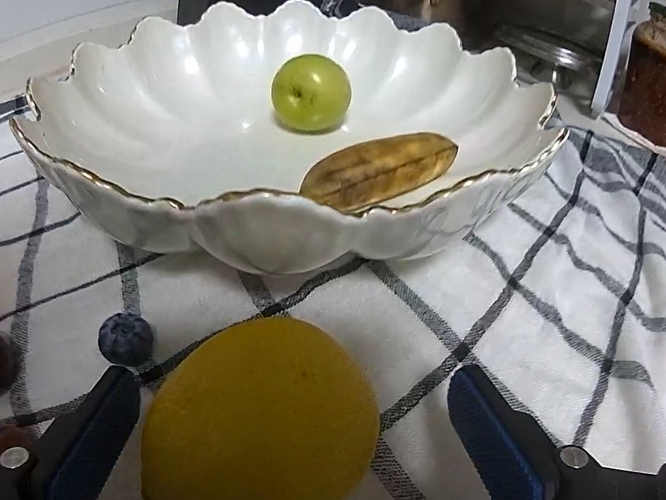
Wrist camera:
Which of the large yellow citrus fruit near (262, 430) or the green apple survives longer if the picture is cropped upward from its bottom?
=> The green apple.
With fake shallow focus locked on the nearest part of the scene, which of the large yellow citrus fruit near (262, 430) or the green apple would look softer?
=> The green apple.
